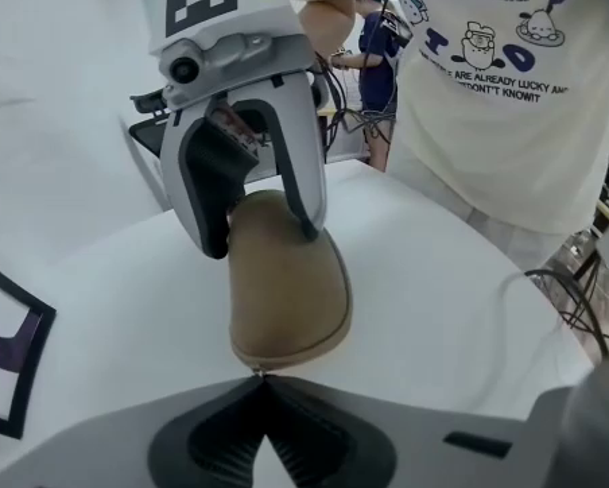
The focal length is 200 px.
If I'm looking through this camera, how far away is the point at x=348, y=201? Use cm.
roughly 27.2 centimeters

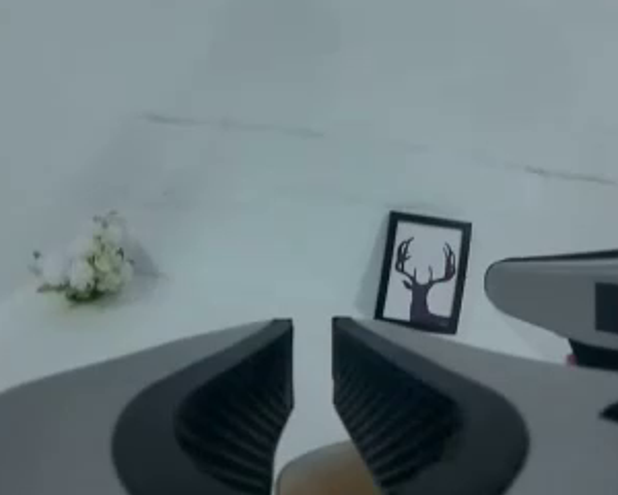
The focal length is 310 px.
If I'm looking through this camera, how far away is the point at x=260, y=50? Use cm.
roughly 44.4 centimeters

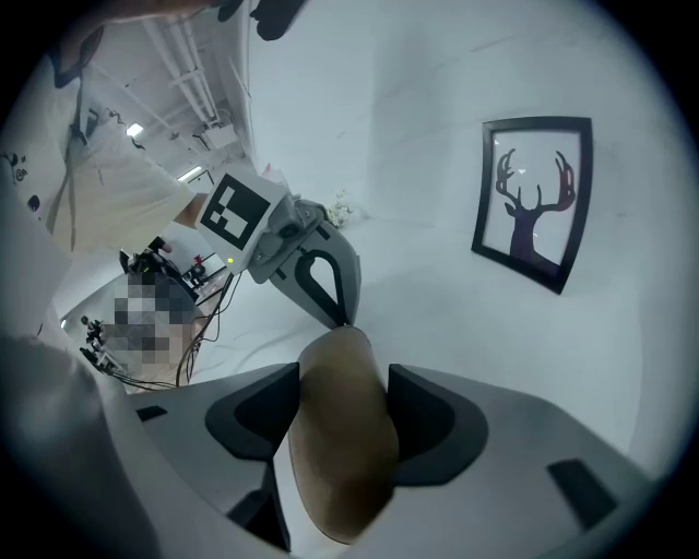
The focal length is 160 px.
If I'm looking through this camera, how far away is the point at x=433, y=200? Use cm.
roughly 31.2 centimeters

